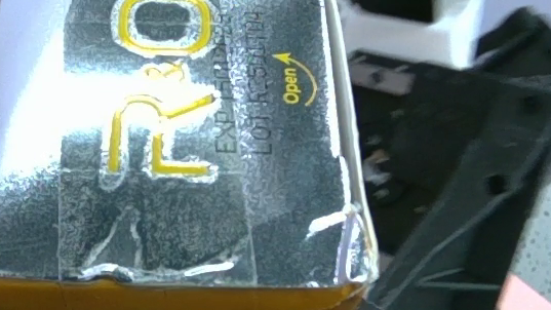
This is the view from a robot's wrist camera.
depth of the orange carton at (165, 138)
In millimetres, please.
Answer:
~79 millimetres
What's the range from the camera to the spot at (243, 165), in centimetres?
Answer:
~7.8 centimetres
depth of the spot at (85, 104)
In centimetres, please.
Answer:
~8.0 centimetres
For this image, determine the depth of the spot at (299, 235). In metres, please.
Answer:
~0.074 metres
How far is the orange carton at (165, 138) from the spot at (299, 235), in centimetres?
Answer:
~2.0 centimetres
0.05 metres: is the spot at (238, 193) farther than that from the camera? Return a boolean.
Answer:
true
